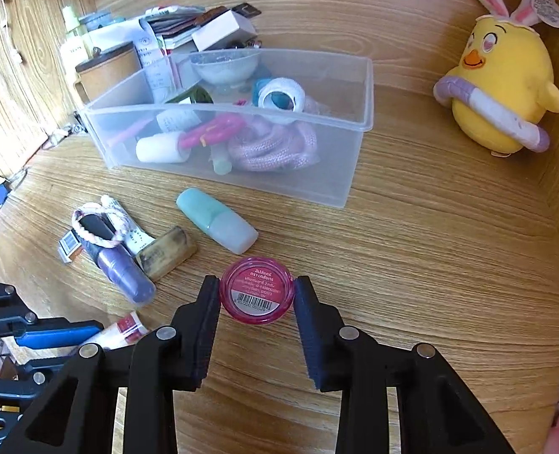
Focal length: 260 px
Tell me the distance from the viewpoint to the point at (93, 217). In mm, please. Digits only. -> 161
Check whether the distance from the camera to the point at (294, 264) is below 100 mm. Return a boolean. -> False
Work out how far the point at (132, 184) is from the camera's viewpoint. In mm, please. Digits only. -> 220
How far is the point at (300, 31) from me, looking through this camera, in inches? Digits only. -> 12.2
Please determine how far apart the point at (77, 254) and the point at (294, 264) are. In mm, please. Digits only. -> 175
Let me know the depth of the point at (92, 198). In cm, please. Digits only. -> 21.2
